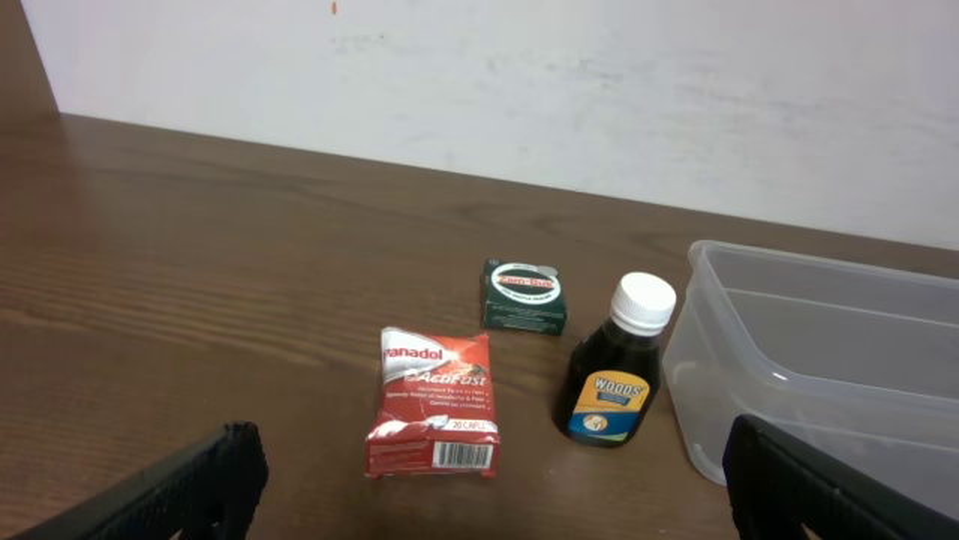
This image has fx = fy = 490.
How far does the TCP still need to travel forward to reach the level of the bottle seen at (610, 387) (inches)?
5.5
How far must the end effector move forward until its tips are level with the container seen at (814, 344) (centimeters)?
23.1
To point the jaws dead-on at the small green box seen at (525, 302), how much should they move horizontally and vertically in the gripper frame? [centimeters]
right: 3.1 / down: 11.1
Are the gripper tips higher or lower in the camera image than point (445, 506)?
higher
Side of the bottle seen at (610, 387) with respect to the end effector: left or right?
right
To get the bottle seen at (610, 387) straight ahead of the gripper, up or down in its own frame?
down
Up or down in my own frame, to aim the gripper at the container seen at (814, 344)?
down
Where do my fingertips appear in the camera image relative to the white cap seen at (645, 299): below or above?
below
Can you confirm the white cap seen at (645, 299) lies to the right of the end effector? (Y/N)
Y
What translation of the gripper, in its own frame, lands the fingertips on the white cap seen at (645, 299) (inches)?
right: 3.1 / down: 1.8 / forward: 5.4
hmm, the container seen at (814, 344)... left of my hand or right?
right
